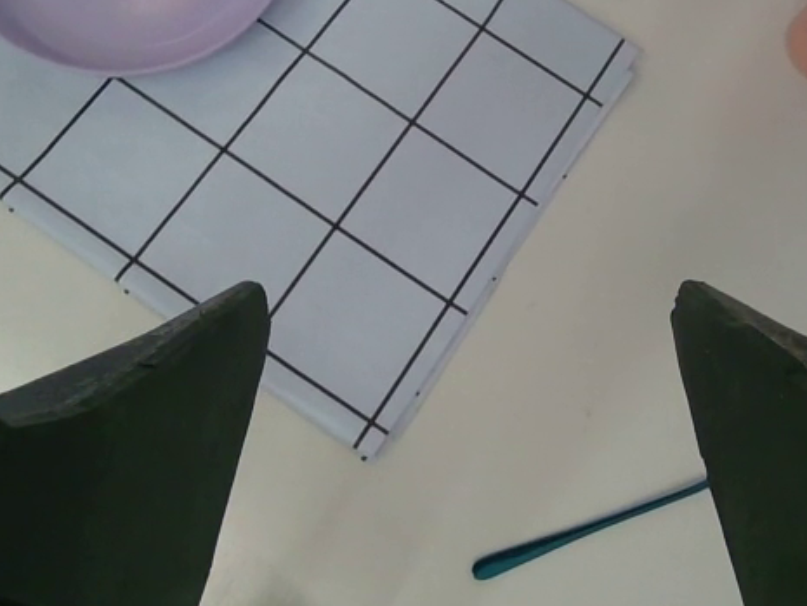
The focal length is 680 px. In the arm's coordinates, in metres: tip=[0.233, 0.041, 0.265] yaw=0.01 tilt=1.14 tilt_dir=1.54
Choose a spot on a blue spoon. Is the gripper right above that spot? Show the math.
Blue spoon: pixel (500, 561)
Spot straight below the gripper: (428, 354)
Error right in the image: about 0.042 m
Error up in the image: about -0.114 m
Image right, in the arm's axes = (cos(yaw), sin(yaw)) = (cos(0.01), sin(0.01)) = (1.000, 0.010)
Image up, in the arm's axes = (-sin(yaw), cos(yaw)) = (-0.010, 1.000)
Move = error right * image right + error up * image up = 0.042 * (1.000, 0.010) + (-0.114) * (-0.010, 1.000) = (0.043, -0.114) m
New position = tip + move = (0.233, 0.041) + (0.043, -0.114) = (0.276, -0.073) m
Length of the move = sqrt(0.043^2 + (-0.114)^2) = 0.122 m
Lined up (within 0.02 m)? 0.122 >= 0.02, so no
